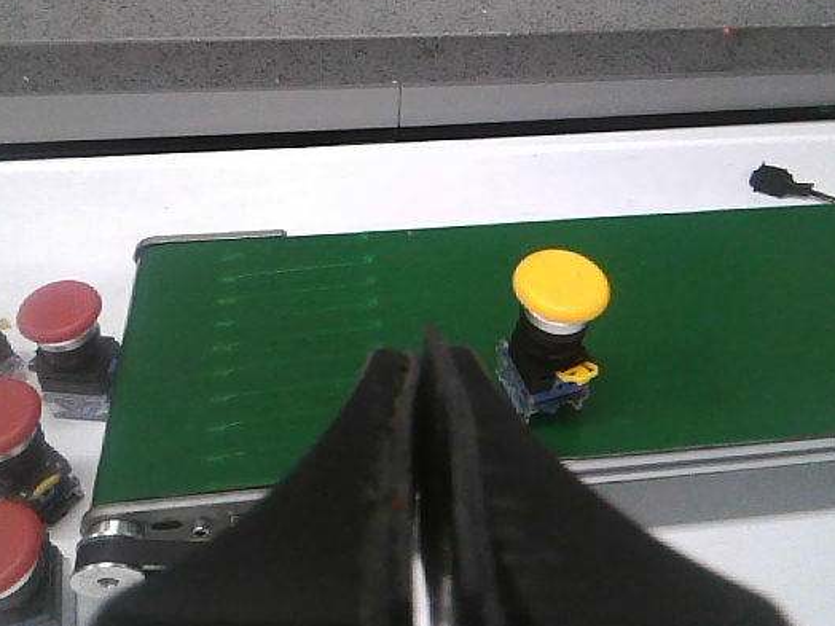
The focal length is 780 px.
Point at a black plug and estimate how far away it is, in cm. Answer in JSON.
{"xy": [773, 182], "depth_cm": 57.3}
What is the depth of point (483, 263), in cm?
42.1
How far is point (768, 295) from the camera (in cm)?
41.1
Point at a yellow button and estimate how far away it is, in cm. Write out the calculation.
Position in the image: (556, 282)
Edges: (513, 286), (609, 286)
Span in pixels = 609 - 513 = 96 px
True span: about 3.7 cm
Depth = focal length * true span / span in pixels = 780 * 3.7 / 96 = 30.1 cm
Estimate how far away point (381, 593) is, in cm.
6.0
